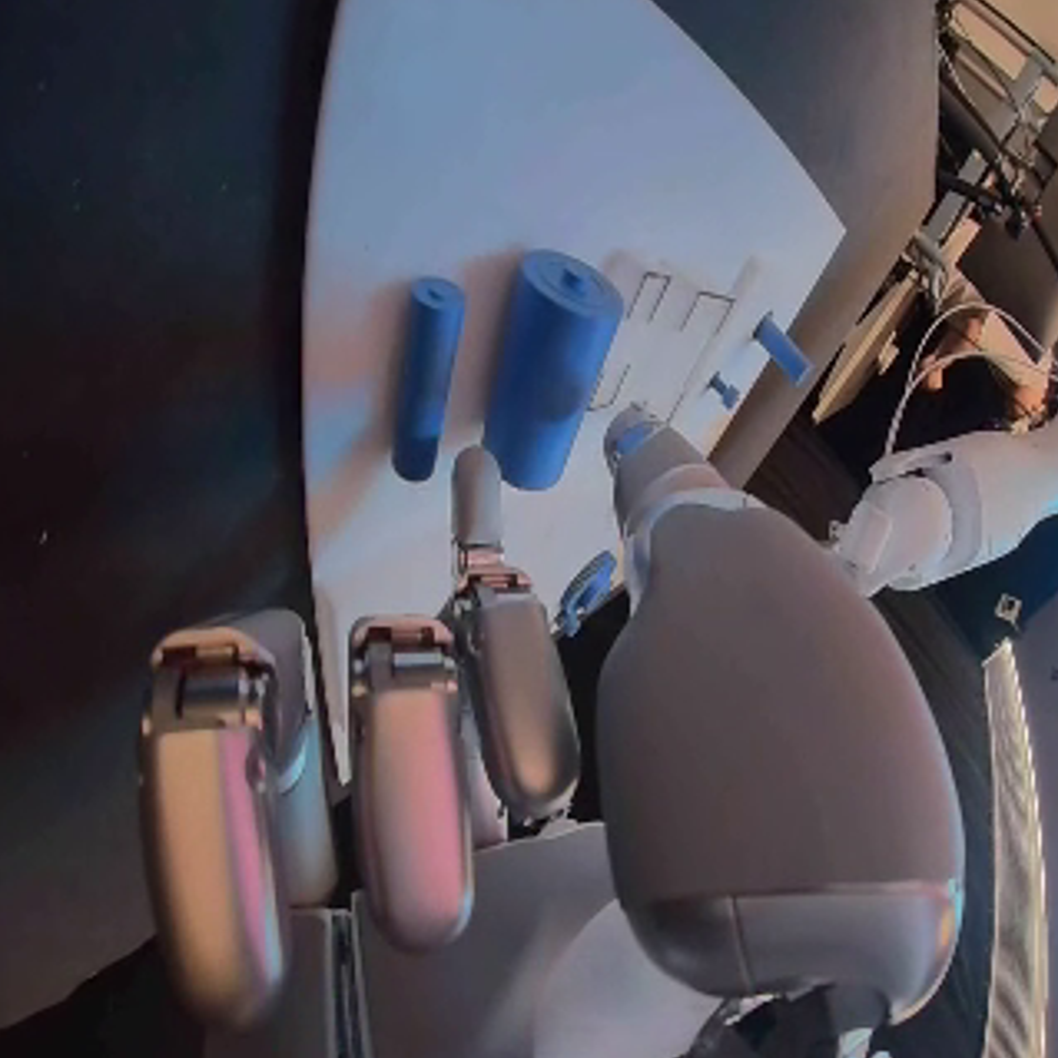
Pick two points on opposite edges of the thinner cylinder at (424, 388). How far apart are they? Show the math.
Actual span ≈ 5.0 cm
Edges: (411, 480), (440, 279)
Span in pixels = √((440 - 411)² + (480 - 279)²) = 203 px
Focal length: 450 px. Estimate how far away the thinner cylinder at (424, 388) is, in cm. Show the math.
Depth = focal length · actual span / span in pixels = 450 · 5.0 / 203 = 11.1 cm
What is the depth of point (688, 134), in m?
0.13
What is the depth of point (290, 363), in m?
0.10
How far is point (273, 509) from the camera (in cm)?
11.8
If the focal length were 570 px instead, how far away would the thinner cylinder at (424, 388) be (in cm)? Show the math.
Depth = focal length · actual span / span in pixels = 570 · 5.0 / 203 = 14.0 cm
